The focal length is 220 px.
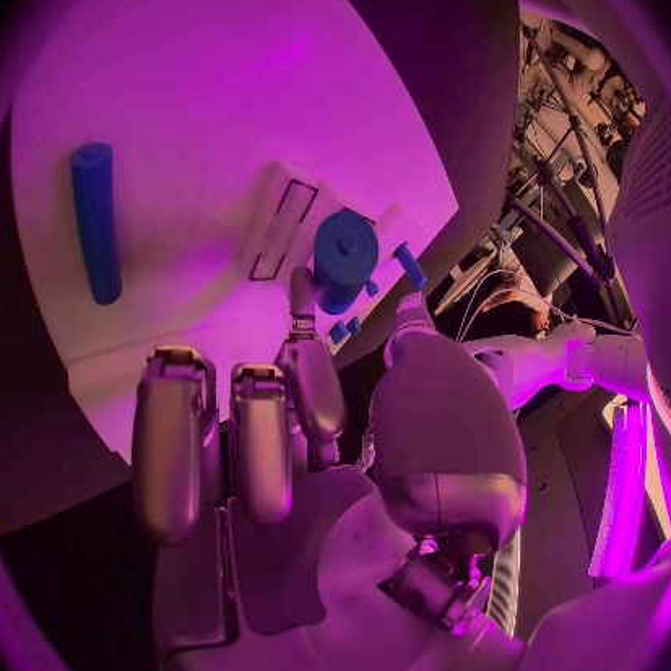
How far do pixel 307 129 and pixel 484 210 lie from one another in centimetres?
44.6

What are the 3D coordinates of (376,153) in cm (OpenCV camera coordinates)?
(2.6, -9.4, 12.0)

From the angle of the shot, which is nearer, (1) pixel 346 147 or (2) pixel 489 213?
(1) pixel 346 147

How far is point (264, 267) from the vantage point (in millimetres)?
122

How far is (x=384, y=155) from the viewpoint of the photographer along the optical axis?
0.12m

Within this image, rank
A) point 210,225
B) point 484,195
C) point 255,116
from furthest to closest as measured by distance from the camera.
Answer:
point 484,195
point 210,225
point 255,116

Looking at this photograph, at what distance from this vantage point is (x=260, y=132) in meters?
0.07

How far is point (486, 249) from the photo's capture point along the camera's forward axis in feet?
4.08

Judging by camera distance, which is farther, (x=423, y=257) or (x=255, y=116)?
(x=423, y=257)

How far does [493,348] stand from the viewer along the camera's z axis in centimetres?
31.7

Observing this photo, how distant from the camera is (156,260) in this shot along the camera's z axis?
82 millimetres

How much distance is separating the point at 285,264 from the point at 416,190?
0.452 ft

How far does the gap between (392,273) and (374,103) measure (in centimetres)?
21.2

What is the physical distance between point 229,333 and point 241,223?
88mm

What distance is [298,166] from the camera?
0.10 m

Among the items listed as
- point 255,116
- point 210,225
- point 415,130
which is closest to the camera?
point 255,116

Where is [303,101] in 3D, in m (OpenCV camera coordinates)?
(-0.014, -0.082, 0.074)

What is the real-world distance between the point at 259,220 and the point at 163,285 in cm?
5.9

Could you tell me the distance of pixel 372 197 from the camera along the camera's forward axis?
0.15 m

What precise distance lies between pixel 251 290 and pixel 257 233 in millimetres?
46

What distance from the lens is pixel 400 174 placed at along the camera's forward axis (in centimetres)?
14.8

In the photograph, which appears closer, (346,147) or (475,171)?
(346,147)

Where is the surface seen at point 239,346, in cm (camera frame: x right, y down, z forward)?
(-9.0, 0.8, 19.3)
